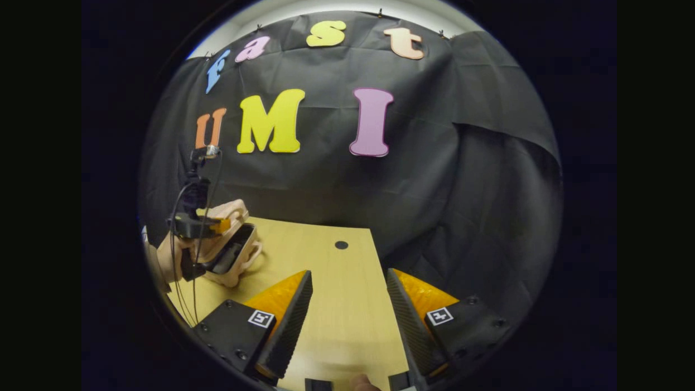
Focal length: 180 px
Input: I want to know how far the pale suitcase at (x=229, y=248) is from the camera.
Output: 57.1 centimeters
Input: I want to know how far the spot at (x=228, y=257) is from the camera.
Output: 52.2 centimeters
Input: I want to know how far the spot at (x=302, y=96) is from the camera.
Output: 67.6 centimeters
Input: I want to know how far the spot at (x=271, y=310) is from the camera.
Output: 7.9 centimeters
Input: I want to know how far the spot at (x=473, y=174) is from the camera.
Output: 72.6 centimeters
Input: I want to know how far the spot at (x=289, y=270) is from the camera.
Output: 55.1 centimeters
